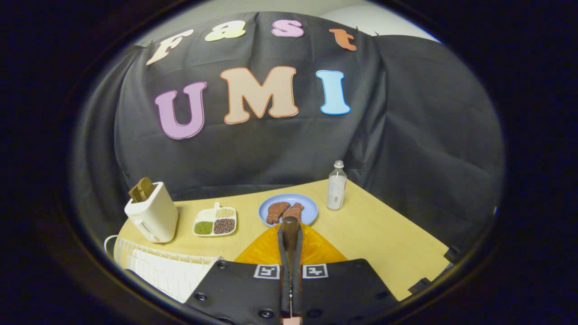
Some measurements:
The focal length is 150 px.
- What distance separates point column 202, row 149 from the camera?
- 26.4 inches
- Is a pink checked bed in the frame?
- no
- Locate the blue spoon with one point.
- I can't see the blue spoon here.
